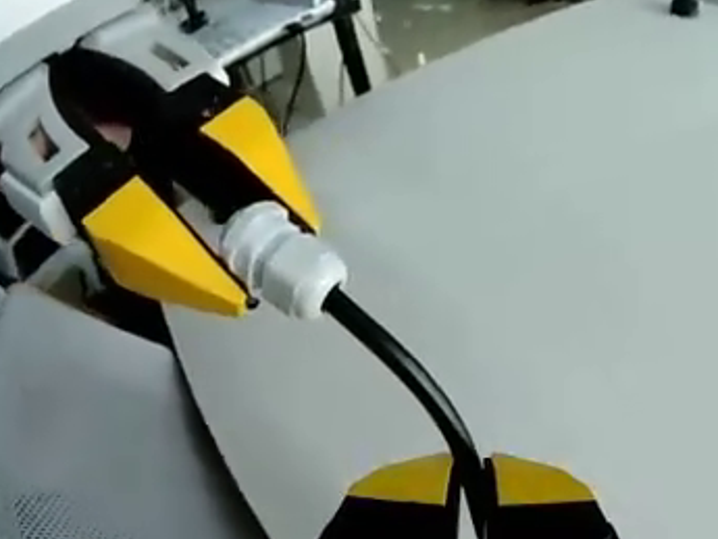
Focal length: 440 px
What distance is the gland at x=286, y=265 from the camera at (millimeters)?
Along the camera's viewing axis, the gland at x=286, y=265 is 105 millimetres out.
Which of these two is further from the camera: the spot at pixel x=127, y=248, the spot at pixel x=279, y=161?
Between the spot at pixel x=127, y=248 and the spot at pixel x=279, y=161, the more distant from the lens is the spot at pixel x=279, y=161.
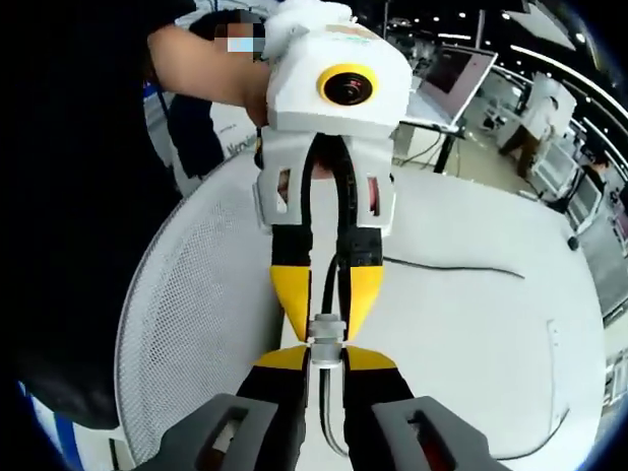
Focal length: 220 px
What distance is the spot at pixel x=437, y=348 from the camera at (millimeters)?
Along the camera's viewing axis, the spot at pixel x=437, y=348 is 244 millimetres out.
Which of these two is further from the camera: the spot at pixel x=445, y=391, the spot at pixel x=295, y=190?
Between the spot at pixel x=445, y=391 and the spot at pixel x=295, y=190, the more distant from the lens is the spot at pixel x=445, y=391.
